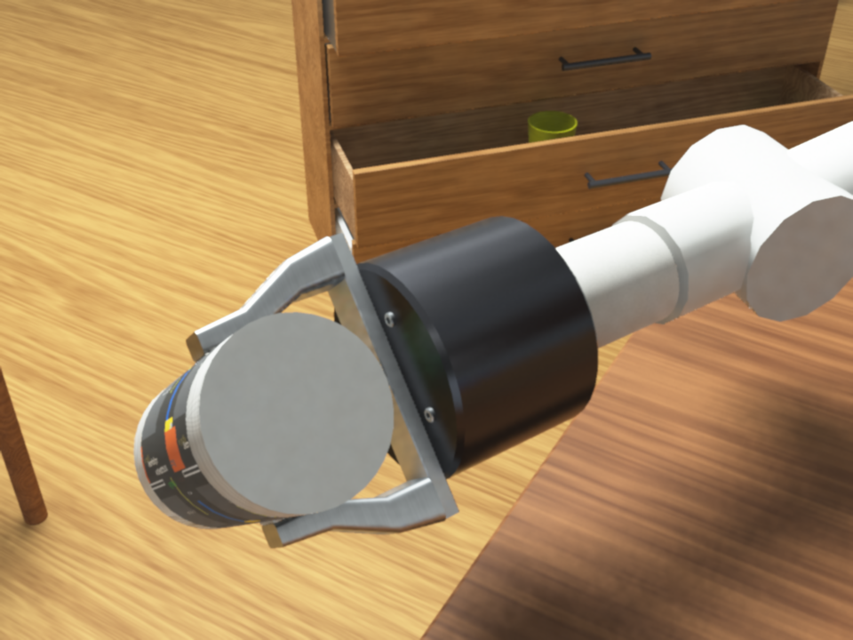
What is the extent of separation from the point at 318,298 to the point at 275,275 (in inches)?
51.02

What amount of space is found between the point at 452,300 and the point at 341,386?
67mm

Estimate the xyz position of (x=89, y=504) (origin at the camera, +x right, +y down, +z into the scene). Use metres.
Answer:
(-0.419, 0.229, 1.277)

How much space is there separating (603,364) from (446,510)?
1.180m

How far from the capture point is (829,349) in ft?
1.732

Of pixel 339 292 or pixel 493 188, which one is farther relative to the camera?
pixel 493 188

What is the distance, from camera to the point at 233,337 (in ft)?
0.863

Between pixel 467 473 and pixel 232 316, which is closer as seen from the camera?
pixel 232 316

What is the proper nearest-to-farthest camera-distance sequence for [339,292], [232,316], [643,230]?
[232,316] → [339,292] → [643,230]

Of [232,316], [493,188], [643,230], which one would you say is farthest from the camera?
[493,188]

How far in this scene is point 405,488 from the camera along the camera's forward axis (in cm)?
33.9

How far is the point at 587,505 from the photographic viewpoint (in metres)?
0.442

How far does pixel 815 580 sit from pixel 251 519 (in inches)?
9.60

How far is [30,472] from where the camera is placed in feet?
3.965

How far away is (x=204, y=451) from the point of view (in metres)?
0.256

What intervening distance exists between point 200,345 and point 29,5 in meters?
2.647

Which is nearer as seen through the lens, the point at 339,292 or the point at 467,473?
the point at 339,292

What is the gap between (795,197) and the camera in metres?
0.406

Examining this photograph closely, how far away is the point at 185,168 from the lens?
6.440 feet

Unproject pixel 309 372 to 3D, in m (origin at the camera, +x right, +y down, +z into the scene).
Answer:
(-0.031, 0.014, 0.270)

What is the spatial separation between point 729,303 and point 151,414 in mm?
349

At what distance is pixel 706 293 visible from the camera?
0.405 meters

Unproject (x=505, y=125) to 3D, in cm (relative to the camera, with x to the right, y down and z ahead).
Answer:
(12.8, -31.6, 167.4)
